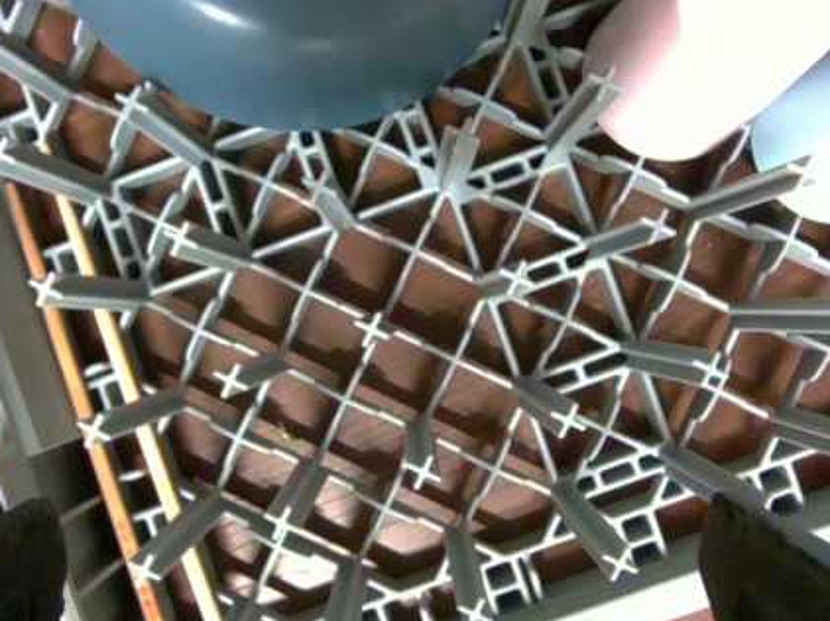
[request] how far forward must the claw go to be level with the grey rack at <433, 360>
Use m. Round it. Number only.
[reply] 0.21
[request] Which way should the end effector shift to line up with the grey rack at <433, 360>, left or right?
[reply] right
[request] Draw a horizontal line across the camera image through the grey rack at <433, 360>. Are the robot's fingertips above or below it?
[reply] below
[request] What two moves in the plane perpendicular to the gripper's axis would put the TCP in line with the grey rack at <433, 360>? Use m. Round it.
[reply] 0.02 right, then 0.08 down
